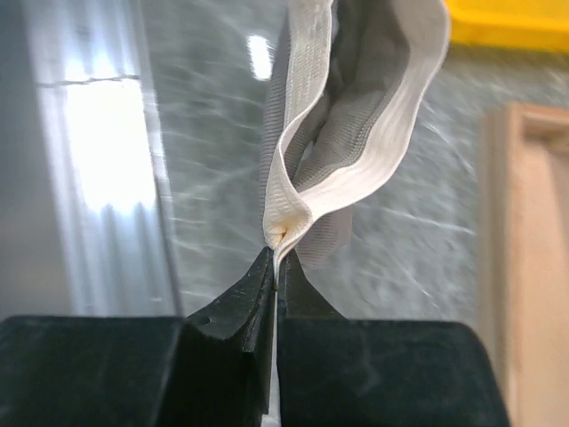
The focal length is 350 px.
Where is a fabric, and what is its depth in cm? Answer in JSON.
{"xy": [358, 61], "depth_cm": 18.3}
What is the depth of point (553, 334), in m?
0.421
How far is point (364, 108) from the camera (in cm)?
18.0
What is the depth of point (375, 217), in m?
0.392
